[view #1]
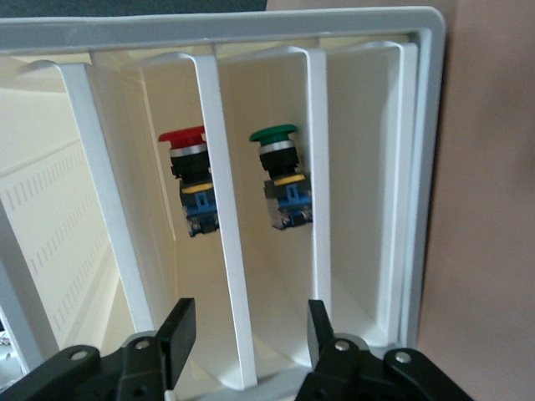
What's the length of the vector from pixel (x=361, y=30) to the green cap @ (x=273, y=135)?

0.088 m

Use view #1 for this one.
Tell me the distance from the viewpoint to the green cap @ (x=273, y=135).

0.240 m

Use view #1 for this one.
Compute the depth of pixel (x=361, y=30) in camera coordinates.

0.189 m

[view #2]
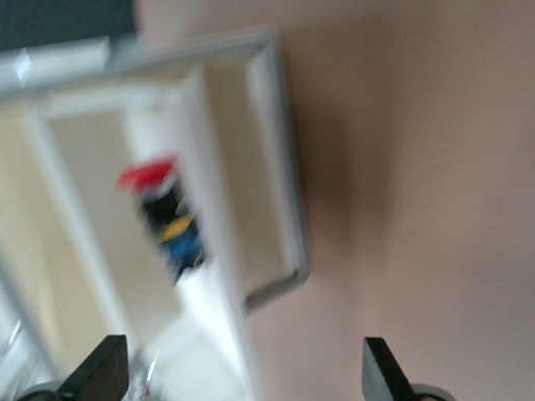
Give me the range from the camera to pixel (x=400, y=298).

0.346 m

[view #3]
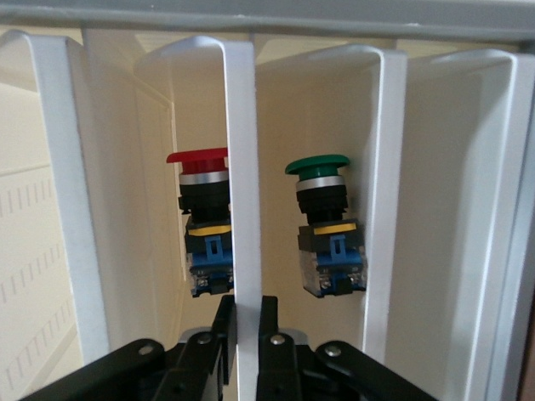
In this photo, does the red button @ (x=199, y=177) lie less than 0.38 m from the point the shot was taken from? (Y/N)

Y

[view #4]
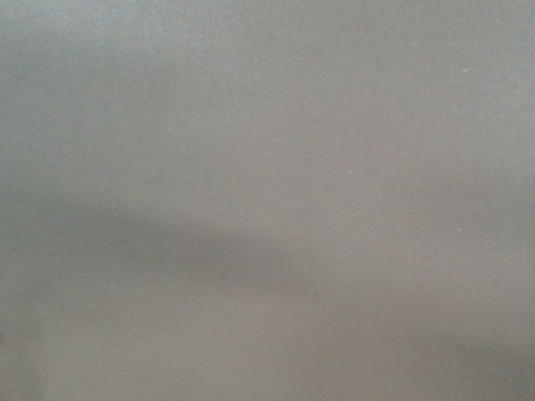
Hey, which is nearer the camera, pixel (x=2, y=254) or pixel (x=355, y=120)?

pixel (x=355, y=120)

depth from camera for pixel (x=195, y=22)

0.297 m

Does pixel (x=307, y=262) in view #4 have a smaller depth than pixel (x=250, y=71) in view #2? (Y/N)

Y

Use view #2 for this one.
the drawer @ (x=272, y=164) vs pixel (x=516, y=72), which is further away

the drawer @ (x=272, y=164)

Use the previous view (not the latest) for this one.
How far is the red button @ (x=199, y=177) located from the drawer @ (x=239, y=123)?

0.057 m

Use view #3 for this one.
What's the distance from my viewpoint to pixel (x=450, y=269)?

0.201 m

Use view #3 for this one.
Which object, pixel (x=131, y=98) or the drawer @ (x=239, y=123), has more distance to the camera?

pixel (x=131, y=98)

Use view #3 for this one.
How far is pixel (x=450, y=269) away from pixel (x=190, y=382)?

0.175 m

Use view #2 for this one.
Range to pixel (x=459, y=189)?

0.260 m

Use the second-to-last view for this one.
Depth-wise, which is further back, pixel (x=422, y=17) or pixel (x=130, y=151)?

pixel (x=130, y=151)

